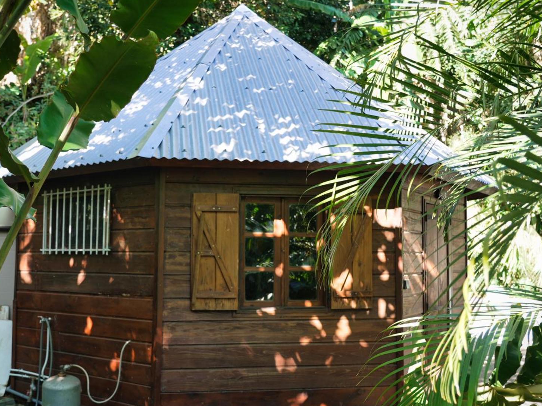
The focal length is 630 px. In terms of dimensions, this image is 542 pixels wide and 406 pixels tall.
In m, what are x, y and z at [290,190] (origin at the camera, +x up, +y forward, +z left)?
(0.13, 6.56, -0.20)

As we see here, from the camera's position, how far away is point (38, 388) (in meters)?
7.30

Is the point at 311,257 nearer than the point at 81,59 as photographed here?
No

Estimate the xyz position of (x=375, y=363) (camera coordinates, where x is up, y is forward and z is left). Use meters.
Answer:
(-1.70, 6.67, -1.10)

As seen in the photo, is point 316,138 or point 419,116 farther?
point 316,138

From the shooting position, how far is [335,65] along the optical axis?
677 inches

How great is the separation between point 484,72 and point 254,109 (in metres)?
4.14

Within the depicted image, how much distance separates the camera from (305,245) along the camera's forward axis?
671 centimetres

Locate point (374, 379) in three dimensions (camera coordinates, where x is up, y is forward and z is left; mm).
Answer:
(-1912, 6823, -1122)

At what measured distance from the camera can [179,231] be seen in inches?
250

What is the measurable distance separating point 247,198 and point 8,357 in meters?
3.53

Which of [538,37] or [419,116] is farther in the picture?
[538,37]

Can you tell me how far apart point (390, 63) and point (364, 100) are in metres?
0.32

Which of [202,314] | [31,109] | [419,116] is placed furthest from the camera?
[31,109]

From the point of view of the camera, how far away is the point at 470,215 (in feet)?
48.1

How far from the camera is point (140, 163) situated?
608cm

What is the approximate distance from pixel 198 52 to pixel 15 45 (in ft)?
16.4

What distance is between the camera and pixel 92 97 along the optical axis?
3.00 metres

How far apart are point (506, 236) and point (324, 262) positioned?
5.34 feet

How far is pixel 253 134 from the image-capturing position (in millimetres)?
6592

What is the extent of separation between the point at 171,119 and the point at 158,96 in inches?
40.2

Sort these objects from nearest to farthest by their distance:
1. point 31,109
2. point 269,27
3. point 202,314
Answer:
point 202,314
point 269,27
point 31,109

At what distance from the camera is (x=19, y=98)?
1546 cm
